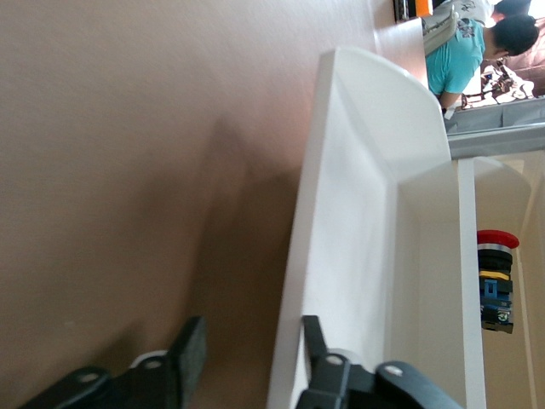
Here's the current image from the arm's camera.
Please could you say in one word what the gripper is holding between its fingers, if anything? Nothing
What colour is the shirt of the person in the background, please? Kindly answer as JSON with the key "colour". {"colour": "teal"}
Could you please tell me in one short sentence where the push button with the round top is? The push button is inside the right-hand bin.
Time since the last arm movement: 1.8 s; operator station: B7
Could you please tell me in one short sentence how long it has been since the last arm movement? It has been 1.8 s since the last arm movement.
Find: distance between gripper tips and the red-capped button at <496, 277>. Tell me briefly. The red-capped button at <496, 277> sits 8.0 inches from the gripper's fingertips.
